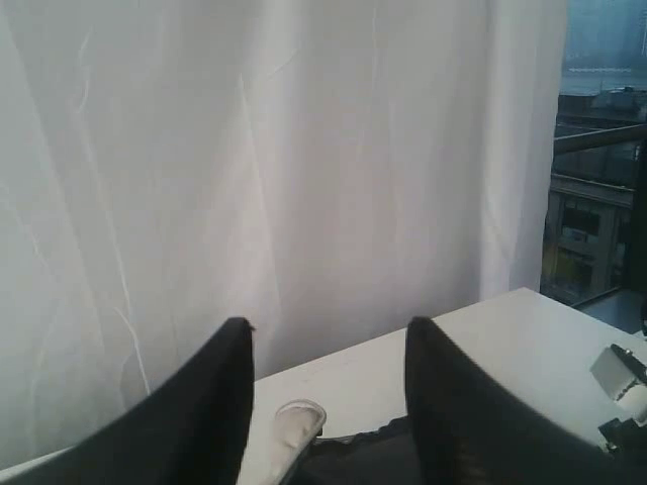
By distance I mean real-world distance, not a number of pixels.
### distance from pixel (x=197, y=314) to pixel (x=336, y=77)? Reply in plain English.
Somewhere around 40.7 cm.

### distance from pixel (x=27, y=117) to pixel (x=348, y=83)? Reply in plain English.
Somewhere around 42.3 cm.

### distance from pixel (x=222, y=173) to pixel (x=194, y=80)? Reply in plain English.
Somewhere around 12.9 cm.

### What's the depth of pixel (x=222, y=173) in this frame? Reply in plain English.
It's 69.9 cm away.

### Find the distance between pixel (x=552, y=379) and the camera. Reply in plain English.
The camera is 70.4 cm from pixel (x=552, y=379).

